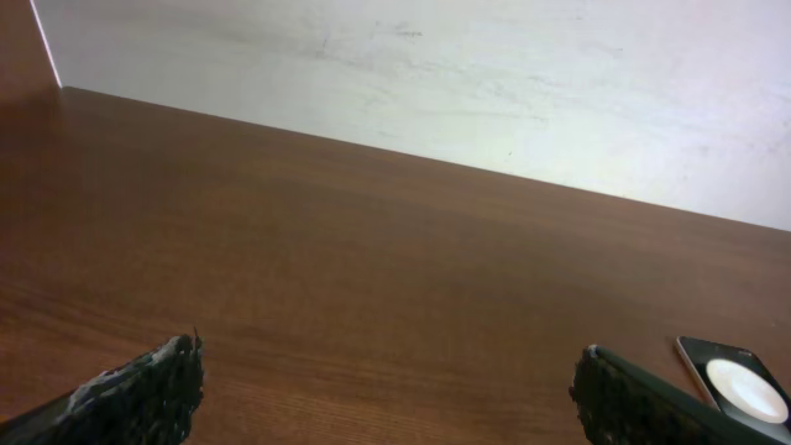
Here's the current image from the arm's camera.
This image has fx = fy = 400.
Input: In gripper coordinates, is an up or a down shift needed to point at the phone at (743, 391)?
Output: down
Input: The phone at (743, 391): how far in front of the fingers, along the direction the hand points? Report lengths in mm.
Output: roughly 160 mm
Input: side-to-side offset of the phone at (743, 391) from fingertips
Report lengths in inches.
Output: 11.1 in to the right
